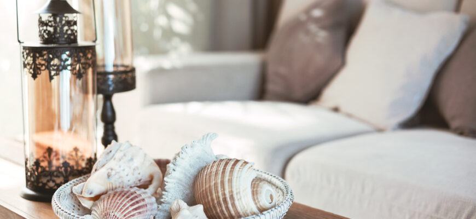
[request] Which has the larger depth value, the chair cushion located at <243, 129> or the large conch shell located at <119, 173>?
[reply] the chair cushion
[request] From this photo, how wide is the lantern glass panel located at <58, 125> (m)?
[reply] around 0.12 m
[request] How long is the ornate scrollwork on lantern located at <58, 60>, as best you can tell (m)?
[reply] around 0.12 m
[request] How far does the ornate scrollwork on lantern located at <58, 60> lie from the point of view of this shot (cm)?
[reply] around 117 cm
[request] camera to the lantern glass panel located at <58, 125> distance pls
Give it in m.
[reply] around 1.21 m
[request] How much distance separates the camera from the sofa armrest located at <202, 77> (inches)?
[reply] around 83 in
